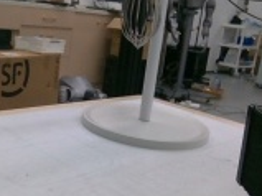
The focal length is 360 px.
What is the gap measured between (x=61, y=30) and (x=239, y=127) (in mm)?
2554

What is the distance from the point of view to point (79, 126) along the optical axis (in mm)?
559

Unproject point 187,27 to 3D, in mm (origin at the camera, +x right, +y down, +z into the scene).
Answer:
(528, -697, 3689)

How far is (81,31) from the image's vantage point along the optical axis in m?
3.233

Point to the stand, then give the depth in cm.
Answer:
(147, 126), 57.6 cm

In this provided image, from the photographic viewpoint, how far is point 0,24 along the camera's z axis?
2559 millimetres

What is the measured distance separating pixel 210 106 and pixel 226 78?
1.578 m

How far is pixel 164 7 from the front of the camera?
0.570 metres

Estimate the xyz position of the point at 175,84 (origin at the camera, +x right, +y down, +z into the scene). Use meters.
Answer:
(0.422, -0.130, 3.716)

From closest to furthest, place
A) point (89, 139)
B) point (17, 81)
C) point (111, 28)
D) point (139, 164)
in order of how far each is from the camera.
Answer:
1. point (139, 164)
2. point (89, 139)
3. point (17, 81)
4. point (111, 28)

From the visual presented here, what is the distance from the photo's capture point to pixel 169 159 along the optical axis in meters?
0.485

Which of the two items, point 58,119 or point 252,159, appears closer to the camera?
point 252,159

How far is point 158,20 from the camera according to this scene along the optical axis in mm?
568

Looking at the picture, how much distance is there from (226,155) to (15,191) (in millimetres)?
320

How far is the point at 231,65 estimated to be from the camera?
16.671 ft

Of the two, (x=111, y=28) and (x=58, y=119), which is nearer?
(x=58, y=119)

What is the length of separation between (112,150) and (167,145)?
8.3 cm

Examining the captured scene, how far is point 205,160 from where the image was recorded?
1.650 feet
